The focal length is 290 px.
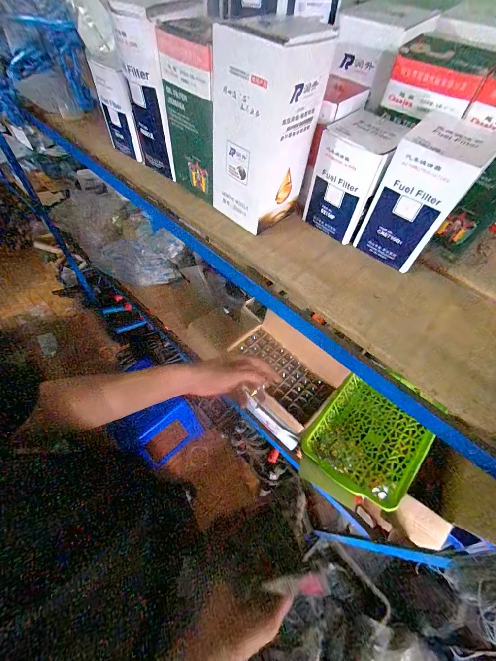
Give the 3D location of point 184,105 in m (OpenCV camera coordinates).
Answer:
(-0.086, -0.304, 0.381)

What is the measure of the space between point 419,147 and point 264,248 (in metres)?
0.208

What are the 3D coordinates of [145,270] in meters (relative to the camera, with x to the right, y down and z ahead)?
(-0.363, -0.211, 1.010)

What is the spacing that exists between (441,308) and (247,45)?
1.222 ft

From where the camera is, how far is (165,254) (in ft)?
3.236

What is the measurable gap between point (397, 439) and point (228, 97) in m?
0.746

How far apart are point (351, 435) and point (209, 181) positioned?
0.653m

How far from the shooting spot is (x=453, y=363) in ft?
1.114

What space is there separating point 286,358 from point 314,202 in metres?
0.433

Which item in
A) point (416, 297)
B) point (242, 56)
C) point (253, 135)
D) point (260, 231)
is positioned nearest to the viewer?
point (242, 56)

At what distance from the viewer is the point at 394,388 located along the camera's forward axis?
0.338 meters

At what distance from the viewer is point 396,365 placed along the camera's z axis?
34.0 centimetres

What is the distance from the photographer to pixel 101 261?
0.985 meters

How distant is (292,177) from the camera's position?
40.7cm

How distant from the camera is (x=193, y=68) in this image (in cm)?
33.0

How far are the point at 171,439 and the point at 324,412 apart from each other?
0.857 metres

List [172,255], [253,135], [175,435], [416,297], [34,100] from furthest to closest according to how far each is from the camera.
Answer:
[175,435] > [172,255] > [34,100] > [416,297] > [253,135]

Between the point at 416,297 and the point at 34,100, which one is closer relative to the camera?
the point at 416,297

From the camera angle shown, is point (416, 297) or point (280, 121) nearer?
point (280, 121)

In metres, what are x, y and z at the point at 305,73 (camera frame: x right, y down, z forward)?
(0.060, -0.270, 0.299)

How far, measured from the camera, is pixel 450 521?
58.5cm

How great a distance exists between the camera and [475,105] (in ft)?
1.052

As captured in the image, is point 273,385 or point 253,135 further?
point 273,385
